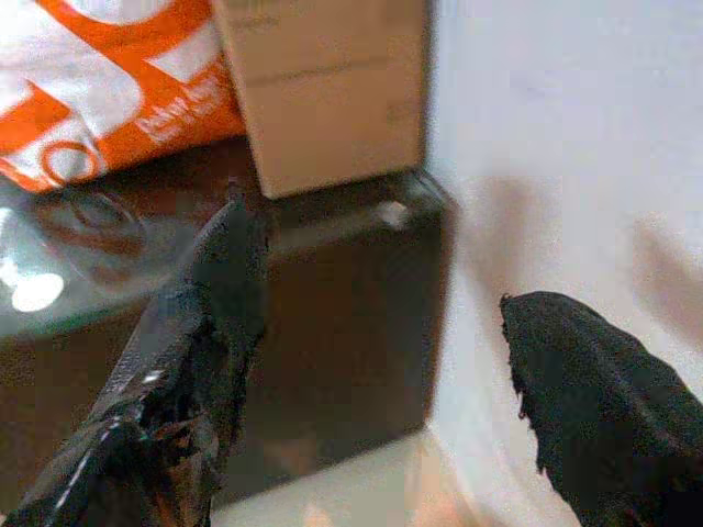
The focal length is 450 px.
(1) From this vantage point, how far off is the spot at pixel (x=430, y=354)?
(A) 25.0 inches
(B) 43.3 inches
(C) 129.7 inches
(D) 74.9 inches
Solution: A
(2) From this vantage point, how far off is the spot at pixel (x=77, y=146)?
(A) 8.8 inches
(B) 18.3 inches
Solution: B
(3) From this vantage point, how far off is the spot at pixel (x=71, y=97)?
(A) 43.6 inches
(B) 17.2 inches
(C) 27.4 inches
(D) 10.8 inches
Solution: B
